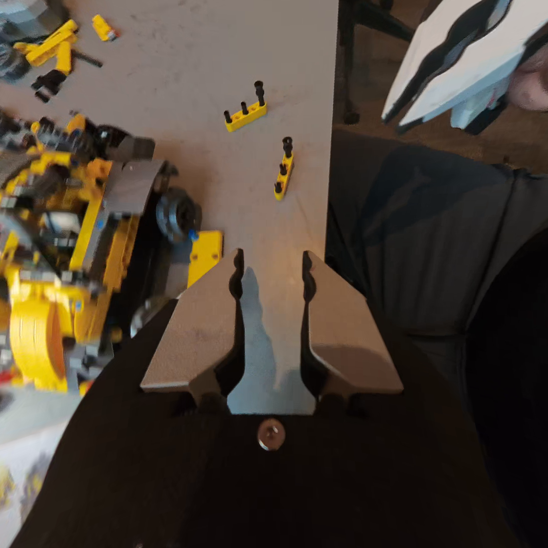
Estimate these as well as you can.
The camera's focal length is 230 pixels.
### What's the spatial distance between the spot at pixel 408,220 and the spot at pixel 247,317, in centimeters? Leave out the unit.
22.4

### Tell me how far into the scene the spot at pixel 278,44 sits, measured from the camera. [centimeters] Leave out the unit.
22.3

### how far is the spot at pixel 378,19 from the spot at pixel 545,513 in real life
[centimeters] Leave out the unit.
138.0

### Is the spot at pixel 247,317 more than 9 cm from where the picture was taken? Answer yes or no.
yes

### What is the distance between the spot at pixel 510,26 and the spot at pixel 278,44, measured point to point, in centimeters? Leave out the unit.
18.0

